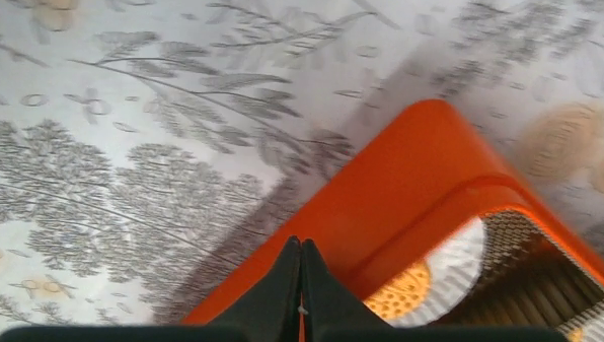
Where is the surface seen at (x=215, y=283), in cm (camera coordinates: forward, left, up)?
(20.5, 4.1, -5.3)

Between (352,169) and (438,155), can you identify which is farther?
(352,169)

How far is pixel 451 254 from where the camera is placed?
0.181 meters

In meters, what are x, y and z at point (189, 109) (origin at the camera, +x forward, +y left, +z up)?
(0.154, 0.039, 0.021)

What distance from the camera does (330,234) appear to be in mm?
153

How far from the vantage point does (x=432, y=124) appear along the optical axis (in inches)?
5.91

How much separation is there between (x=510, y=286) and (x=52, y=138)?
0.210m

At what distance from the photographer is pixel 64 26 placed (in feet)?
0.441

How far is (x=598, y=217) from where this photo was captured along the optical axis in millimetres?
208

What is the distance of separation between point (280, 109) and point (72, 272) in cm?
12.0

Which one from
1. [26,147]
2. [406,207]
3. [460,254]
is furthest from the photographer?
[460,254]

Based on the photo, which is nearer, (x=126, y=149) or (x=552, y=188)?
(x=126, y=149)

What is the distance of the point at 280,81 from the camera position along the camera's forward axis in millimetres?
152

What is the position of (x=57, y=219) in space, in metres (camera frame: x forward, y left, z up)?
(0.175, 0.098, -0.020)

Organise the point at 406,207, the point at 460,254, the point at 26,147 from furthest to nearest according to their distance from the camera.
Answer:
the point at 460,254, the point at 26,147, the point at 406,207

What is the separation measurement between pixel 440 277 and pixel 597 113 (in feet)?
0.302

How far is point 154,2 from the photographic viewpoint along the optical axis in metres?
0.133

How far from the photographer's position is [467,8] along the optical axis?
0.472 ft

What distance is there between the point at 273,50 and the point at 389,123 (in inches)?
2.04

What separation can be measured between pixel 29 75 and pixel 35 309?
0.120 meters

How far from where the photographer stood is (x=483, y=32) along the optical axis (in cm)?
14.9

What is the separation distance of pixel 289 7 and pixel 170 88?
1.88 inches

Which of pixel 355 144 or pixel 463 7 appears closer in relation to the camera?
pixel 463 7
